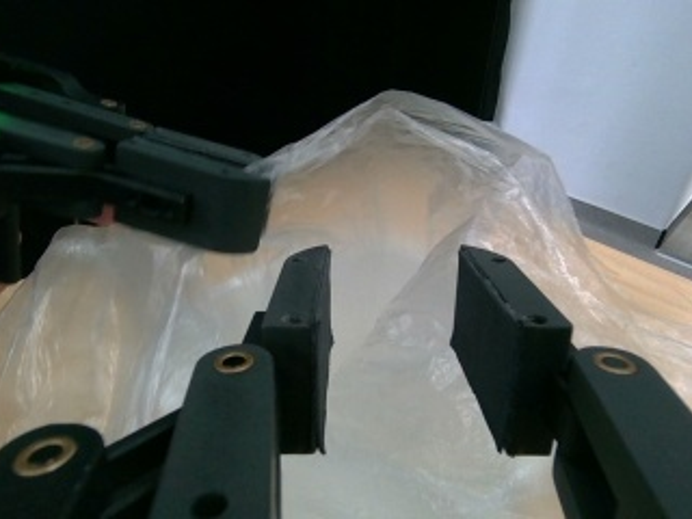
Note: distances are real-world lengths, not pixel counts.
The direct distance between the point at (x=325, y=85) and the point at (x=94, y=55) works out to 674 millimetres.
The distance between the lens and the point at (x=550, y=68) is 1632 millimetres.
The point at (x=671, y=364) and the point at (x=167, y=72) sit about 1149 millimetres from each other.
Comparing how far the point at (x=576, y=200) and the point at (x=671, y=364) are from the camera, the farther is the point at (x=576, y=200).
